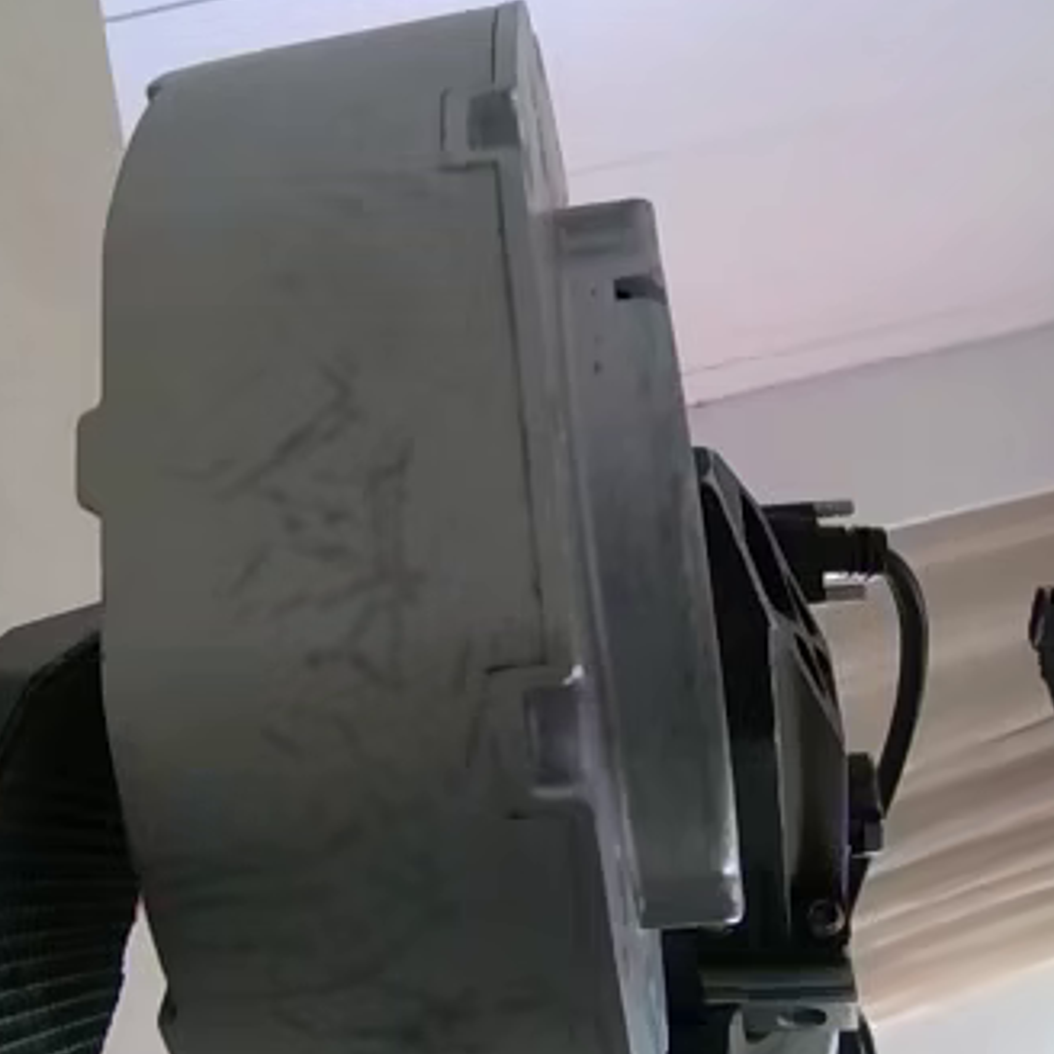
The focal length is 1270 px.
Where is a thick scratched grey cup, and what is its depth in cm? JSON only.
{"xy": [335, 612], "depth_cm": 7.4}
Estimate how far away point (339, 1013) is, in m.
0.079
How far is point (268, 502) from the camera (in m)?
0.076
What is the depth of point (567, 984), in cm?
7.7
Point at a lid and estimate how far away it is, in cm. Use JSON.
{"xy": [641, 580], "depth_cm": 8.3}
